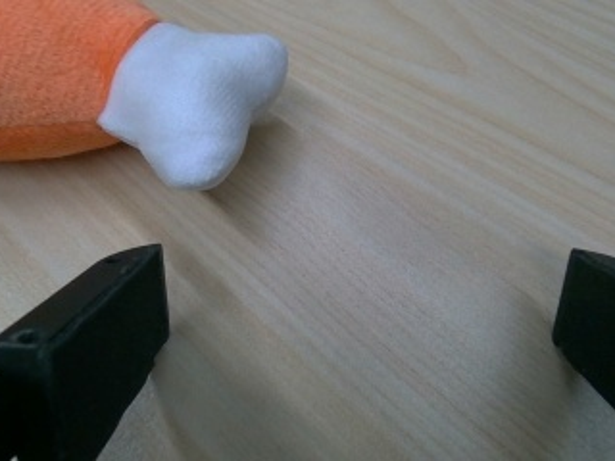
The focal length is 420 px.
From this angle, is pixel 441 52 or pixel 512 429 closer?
pixel 512 429

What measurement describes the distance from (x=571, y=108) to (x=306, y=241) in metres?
0.095

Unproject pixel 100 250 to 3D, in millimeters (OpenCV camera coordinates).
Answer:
(-55, 5, 112)

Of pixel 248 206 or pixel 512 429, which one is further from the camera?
pixel 248 206

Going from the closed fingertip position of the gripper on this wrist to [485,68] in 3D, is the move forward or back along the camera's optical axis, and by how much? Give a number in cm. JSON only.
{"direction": "forward", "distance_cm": 2.6}

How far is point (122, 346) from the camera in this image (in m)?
0.068

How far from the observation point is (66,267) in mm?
111

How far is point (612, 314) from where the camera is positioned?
0.069 metres

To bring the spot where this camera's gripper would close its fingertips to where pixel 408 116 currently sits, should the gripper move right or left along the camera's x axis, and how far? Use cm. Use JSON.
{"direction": "right", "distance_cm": 2.0}

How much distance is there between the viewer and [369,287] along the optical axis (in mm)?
105

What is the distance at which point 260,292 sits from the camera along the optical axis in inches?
4.14

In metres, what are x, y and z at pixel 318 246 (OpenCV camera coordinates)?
(0.003, 0.004, 0.110)

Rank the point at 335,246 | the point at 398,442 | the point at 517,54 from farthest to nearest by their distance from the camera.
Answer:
the point at 517,54 → the point at 335,246 → the point at 398,442

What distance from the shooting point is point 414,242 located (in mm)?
110

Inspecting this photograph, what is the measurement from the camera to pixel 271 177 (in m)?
0.120

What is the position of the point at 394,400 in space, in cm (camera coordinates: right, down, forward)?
(2.0, 3.8, 9.3)

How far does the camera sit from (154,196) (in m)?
0.119

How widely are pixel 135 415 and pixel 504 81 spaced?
0.470 feet

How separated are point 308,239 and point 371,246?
0.055 ft

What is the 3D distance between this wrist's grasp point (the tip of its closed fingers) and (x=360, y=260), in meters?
0.005

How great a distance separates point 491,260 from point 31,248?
0.122 metres

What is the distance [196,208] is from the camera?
11.6cm

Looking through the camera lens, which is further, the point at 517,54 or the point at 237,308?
the point at 517,54

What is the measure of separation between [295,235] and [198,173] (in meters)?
0.030

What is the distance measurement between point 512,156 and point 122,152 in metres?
0.116

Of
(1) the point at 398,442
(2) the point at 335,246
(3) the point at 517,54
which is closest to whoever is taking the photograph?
(1) the point at 398,442

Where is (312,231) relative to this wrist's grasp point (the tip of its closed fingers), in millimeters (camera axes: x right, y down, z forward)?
(-10, -6, 0)
